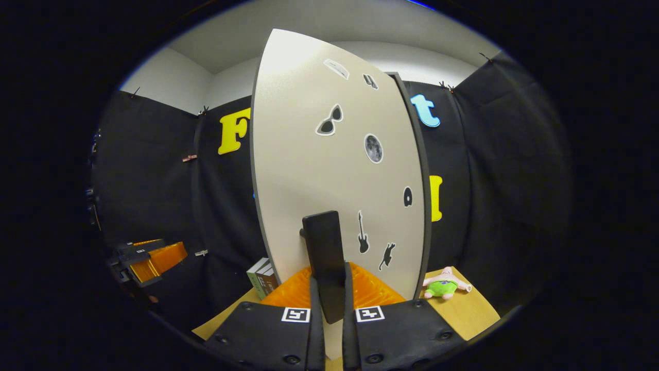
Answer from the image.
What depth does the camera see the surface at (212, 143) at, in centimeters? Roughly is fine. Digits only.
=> 74
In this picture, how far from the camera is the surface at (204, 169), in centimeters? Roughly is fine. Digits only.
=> 73
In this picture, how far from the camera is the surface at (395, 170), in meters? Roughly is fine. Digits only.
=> 0.26
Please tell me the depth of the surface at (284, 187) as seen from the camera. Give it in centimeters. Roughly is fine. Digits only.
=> 14
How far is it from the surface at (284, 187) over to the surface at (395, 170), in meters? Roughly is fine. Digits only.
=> 0.20
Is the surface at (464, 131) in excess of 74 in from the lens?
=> no
